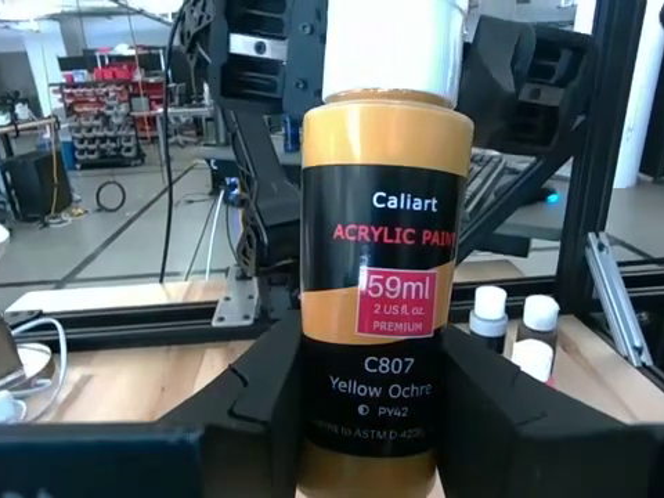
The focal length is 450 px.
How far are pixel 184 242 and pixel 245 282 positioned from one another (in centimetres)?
280.6

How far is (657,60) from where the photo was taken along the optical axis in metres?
3.671

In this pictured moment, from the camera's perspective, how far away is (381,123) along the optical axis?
0.247 ft

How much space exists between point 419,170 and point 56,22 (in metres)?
5.469

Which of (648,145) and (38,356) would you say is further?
(648,145)

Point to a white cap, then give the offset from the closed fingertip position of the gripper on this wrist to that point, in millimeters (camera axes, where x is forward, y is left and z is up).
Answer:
(393, 49), offset (-33, -3, 54)

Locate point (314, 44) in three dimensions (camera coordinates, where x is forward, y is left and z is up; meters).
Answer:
(0.205, 0.008, 0.093)

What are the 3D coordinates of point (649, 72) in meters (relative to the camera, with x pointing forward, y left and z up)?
(3.686, -2.573, 1.431)

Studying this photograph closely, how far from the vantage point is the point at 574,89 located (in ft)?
0.766

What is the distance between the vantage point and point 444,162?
0.258 ft

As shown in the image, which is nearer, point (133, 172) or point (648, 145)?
point (648, 145)

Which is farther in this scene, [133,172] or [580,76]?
[133,172]

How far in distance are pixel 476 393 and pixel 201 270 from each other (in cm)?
286.4

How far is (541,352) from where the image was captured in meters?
0.325

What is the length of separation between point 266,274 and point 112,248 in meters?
3.101

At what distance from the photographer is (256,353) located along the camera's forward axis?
0.081 metres

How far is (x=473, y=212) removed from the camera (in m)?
0.698

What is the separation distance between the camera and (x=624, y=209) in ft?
11.557
